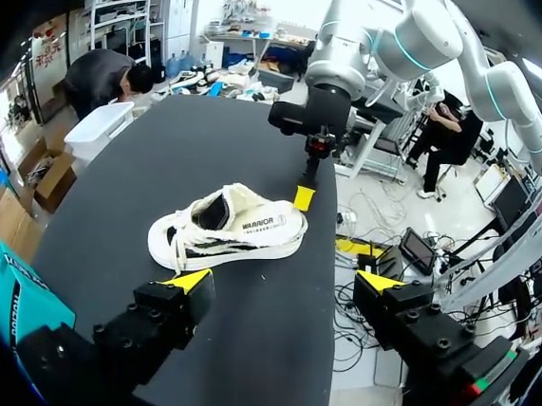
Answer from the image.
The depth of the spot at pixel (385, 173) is 165.8 cm.
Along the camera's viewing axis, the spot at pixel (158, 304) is 6.9 cm out.
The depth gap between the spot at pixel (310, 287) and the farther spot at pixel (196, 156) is 16.5 cm.
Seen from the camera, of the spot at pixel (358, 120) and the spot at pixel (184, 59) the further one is the spot at pixel (184, 59).
